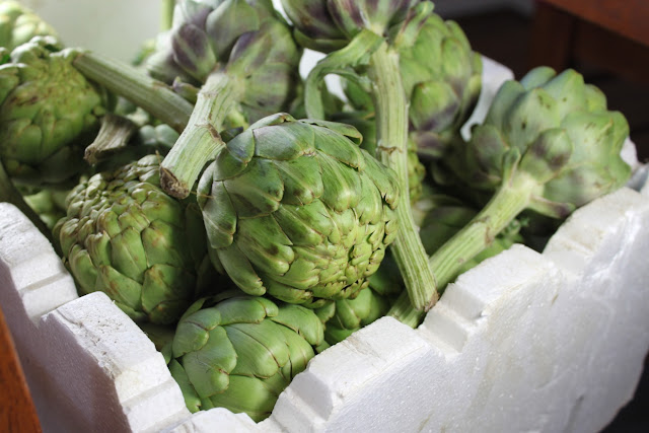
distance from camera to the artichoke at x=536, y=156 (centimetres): 60
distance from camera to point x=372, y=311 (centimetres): 56
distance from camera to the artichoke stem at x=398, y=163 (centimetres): 56
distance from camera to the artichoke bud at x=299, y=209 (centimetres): 50
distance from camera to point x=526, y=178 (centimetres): 60
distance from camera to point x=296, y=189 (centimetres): 49
